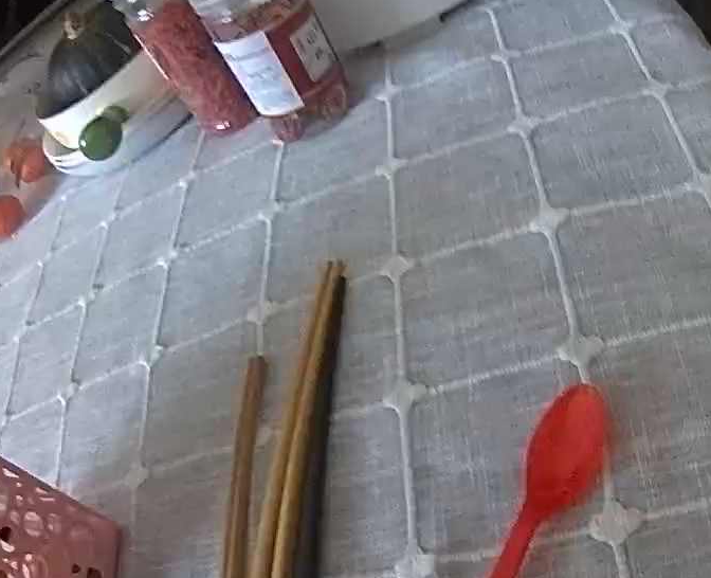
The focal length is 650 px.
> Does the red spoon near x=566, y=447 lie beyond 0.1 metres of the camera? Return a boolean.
True
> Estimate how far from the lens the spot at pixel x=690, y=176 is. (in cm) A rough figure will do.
It's 26 centimetres away.
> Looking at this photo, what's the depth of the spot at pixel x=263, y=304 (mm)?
Estimated at 326 millimetres.
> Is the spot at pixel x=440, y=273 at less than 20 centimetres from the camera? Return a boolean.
False
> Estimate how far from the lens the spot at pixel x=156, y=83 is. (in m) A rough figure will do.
0.44 metres or so.
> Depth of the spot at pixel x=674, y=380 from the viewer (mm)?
The camera is 207 millimetres from the spot at pixel x=674, y=380.
